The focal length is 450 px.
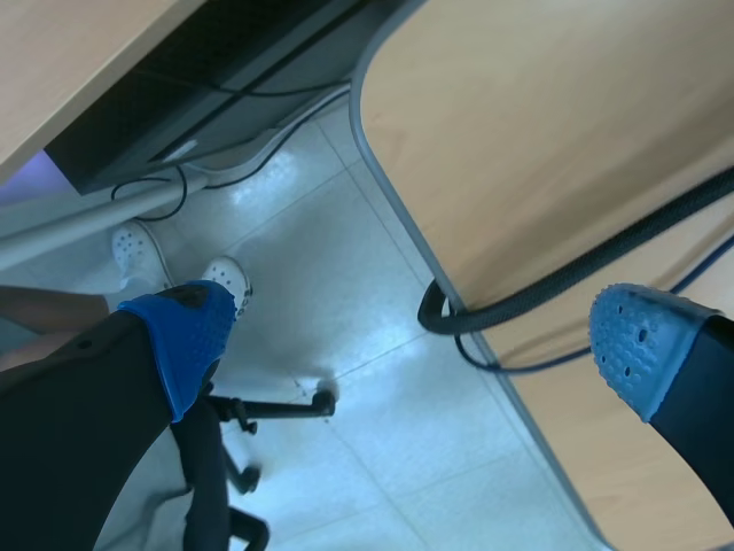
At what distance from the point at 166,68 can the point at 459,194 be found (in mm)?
320

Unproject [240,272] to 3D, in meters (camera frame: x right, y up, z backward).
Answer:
(-0.294, 0.028, -1.016)

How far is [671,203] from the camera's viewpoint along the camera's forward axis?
24.7cm

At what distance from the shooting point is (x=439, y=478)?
4.086 ft

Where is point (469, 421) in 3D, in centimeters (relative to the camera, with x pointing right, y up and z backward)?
(25.6, -35.4, -116.3)

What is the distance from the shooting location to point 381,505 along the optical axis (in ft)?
4.30

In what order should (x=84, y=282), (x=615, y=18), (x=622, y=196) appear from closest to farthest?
(x=615, y=18) → (x=622, y=196) → (x=84, y=282)

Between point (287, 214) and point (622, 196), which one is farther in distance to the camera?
point (287, 214)

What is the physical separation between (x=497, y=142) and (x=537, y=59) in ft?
0.16

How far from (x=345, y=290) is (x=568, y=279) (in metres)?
0.82

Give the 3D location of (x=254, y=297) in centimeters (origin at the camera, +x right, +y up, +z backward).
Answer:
(-28.5, -3.1, -110.4)

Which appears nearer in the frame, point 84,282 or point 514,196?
point 514,196

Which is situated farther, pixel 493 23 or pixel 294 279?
pixel 294 279

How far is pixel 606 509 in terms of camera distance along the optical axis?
0.37 meters

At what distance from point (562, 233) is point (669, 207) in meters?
0.06

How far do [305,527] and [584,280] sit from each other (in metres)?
1.38

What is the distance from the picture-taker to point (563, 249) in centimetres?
28.6

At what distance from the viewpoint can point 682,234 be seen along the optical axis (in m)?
0.28

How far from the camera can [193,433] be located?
2.335ft

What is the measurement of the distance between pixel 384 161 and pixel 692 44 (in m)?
0.18

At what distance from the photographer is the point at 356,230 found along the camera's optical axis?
1.00 metres

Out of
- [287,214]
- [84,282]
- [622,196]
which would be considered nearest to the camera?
[622,196]

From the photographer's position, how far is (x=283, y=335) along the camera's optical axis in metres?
1.14
